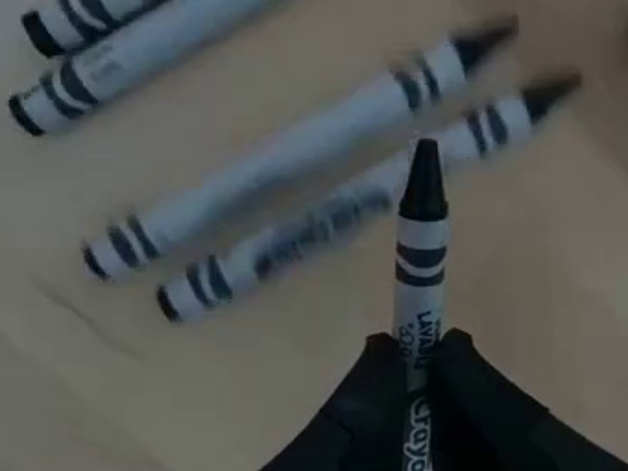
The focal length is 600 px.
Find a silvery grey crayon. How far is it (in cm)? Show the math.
Pixel: (412, 87)
Endpoints: (89, 266), (516, 30)
Size in the image = √((516 − 89)² + (266 − 30)²) = 488 px
Real size ≈ 9.4 cm
Distance from the camera = focal length × real size / size in the image = 600 × 9.4 / 488 = 11.6 cm
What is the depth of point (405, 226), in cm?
9.1
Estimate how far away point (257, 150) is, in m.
0.115
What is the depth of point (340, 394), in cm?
8.0
